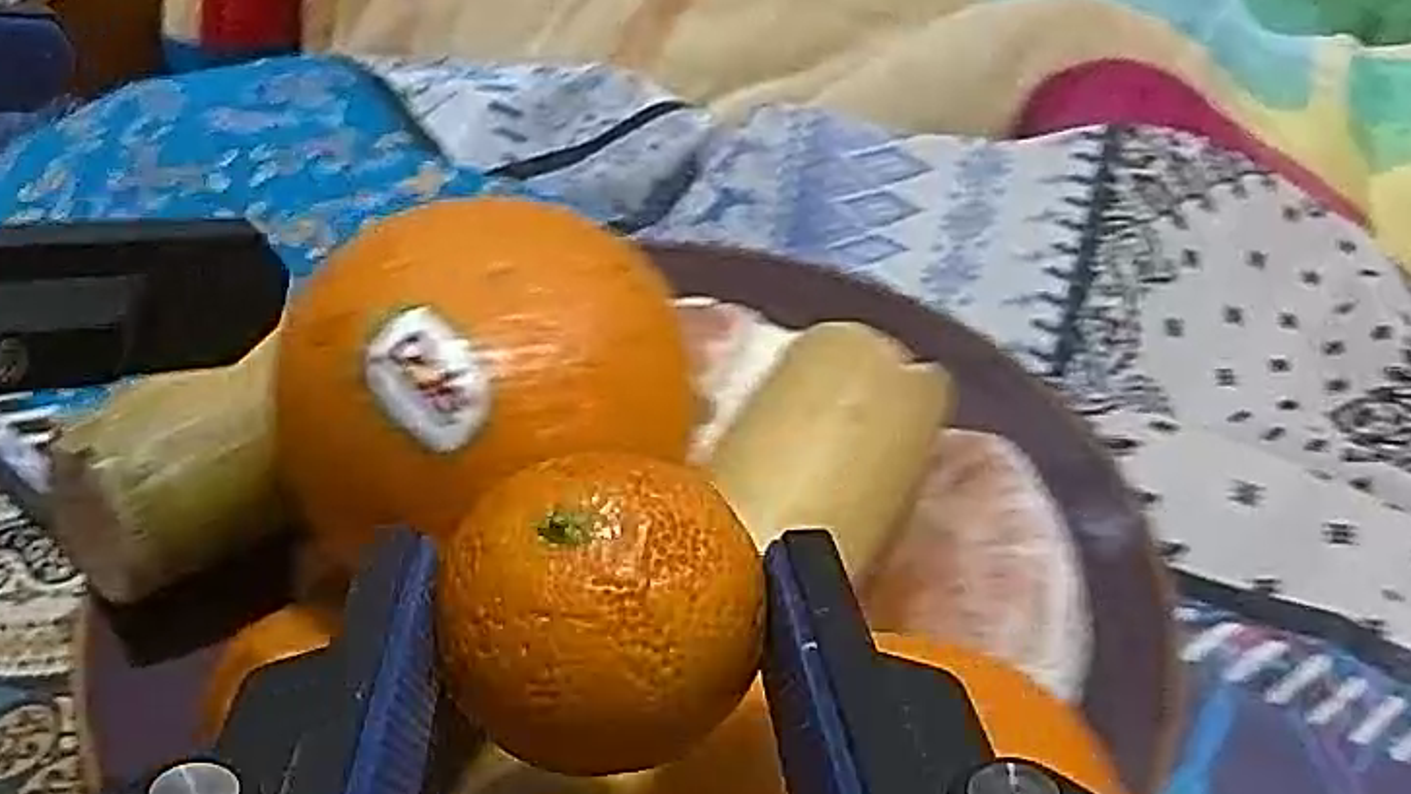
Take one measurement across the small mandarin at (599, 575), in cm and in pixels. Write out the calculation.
True size ≈ 3.1 cm
Opposite edges: (599, 453), (599, 775)
Size in the image = 775 - 453 = 322 px
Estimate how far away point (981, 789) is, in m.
0.077
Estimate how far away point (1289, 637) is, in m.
0.198
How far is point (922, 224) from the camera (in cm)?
39.7
